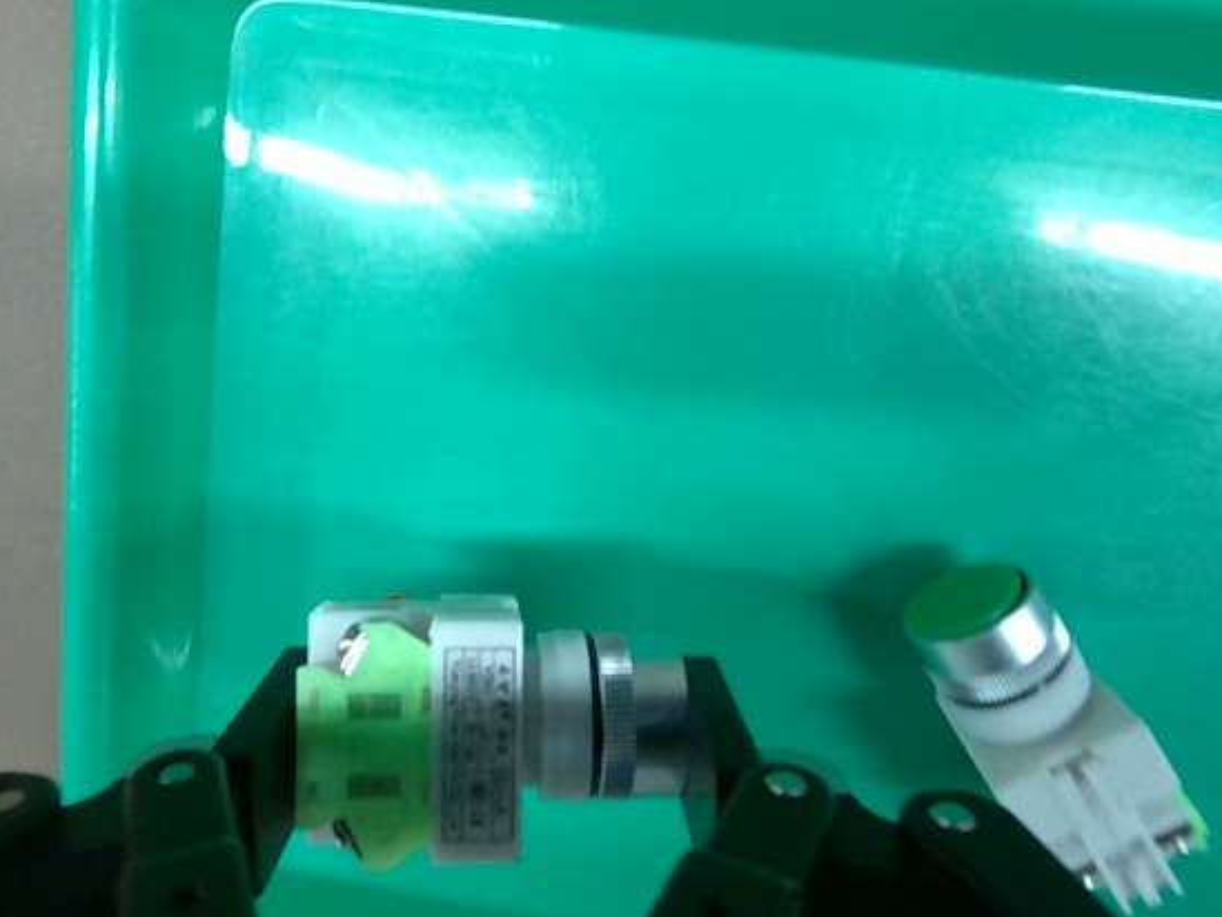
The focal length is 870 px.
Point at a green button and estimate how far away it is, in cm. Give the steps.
Position in the image: (964, 602)
Edge pixels: (903, 618), (1024, 587)
Span in the image = √((1024 - 903)² + (618 - 587)²) = 125 px
Actual span ≈ 2.5 cm
Depth = focal length · actual span / span in the image = 870 · 2.5 / 125 = 17.4 cm
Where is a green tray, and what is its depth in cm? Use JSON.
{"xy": [697, 268], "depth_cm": 18.5}
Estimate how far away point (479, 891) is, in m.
0.217
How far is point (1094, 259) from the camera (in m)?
0.177
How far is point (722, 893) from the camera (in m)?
0.085
